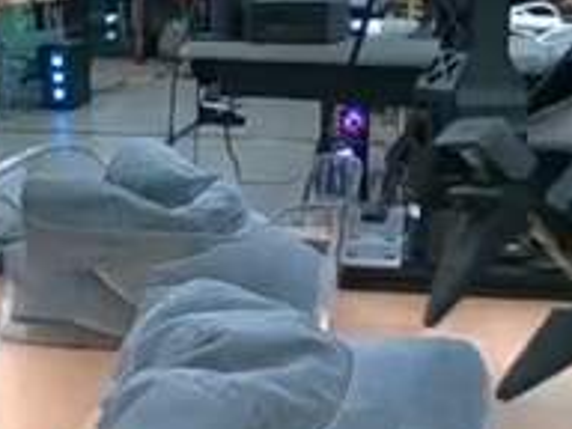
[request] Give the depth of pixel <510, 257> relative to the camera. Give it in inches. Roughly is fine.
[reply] approximately 31 in
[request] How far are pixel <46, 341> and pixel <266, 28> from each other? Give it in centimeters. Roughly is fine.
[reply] approximately 62 cm
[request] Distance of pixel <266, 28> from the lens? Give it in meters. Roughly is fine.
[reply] approximately 1.16 m
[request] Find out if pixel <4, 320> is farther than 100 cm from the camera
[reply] no
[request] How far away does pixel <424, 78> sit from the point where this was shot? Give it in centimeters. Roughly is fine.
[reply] approximately 73 cm
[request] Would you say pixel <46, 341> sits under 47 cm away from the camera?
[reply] no
